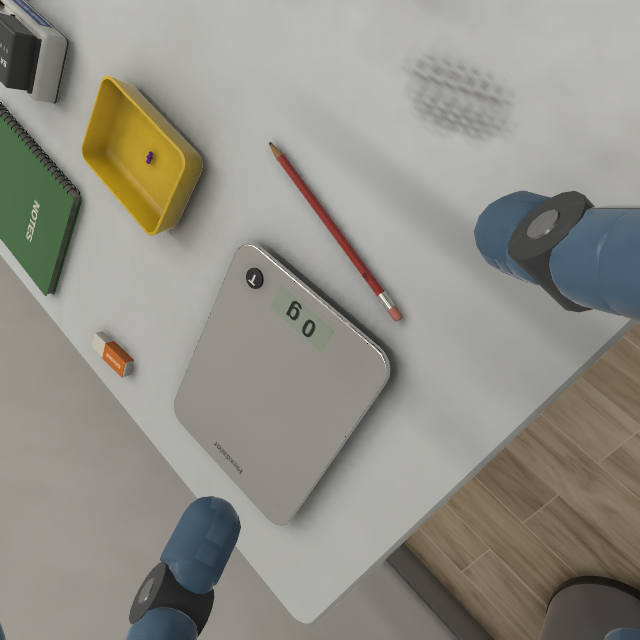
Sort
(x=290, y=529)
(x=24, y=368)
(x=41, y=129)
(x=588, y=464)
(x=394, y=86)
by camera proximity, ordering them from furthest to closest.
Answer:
1. (x=24, y=368)
2. (x=588, y=464)
3. (x=41, y=129)
4. (x=290, y=529)
5. (x=394, y=86)

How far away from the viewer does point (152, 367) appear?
1.870 ft

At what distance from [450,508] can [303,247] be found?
3.416ft

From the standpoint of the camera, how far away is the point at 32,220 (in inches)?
24.54

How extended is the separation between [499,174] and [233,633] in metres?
1.016

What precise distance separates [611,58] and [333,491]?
37.3 centimetres

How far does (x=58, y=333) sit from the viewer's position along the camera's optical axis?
1.356 meters

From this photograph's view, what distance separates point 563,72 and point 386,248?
0.152 m

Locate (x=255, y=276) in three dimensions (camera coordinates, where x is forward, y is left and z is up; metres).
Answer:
(0.429, 0.053, 0.036)

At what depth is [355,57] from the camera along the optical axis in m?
0.361

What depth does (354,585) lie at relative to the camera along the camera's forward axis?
0.468 m

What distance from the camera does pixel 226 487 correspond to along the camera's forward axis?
0.541 metres

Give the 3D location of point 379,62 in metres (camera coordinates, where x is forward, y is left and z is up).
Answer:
(0.353, -0.040, 0.175)

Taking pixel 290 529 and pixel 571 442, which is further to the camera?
pixel 571 442

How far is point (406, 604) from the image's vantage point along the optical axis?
123.9 cm

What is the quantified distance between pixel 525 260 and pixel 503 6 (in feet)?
0.864

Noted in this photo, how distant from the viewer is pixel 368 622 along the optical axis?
3.798 ft

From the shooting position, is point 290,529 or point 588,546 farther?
point 588,546

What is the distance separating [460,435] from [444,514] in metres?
1.001

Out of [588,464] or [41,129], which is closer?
[41,129]

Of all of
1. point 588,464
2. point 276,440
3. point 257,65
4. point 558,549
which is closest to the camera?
point 257,65

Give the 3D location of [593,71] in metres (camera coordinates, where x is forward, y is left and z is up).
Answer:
(0.285, -0.151, 0.137)

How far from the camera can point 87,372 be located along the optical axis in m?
1.307
